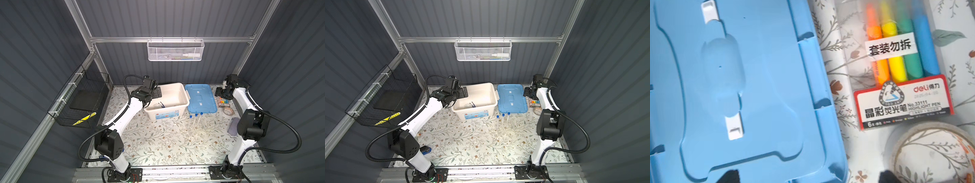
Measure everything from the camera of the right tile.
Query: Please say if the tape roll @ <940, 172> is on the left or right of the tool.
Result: right
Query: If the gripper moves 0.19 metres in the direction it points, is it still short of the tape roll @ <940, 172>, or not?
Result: No.
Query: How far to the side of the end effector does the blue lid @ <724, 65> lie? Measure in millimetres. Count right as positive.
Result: -102
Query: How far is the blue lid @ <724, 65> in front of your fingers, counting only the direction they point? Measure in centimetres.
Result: 16.5
